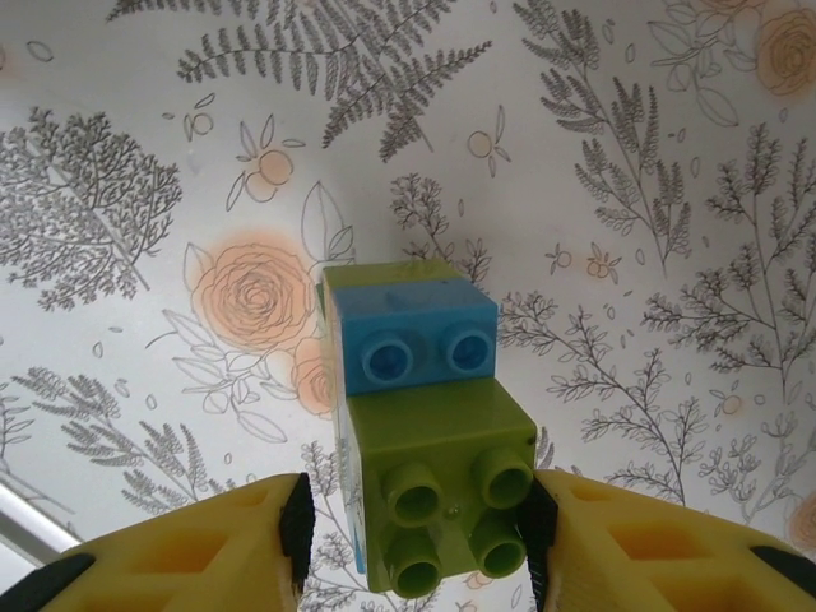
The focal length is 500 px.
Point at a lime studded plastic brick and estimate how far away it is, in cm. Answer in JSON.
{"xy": [446, 451], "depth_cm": 8.4}
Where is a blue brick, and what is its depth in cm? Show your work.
Pixel: (426, 332)
Edge pixels: (340, 342), (497, 321)
Size in the image = √((497 − 340)² + (342 − 321)²) = 158 px
True size ≈ 3.1 cm
Depth = focal length × true size ÷ size in the image = 500 × 3.1 ÷ 158 = 9.8 cm
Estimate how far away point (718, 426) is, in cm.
21.9
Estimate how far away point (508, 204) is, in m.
0.173
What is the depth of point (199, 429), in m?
0.181
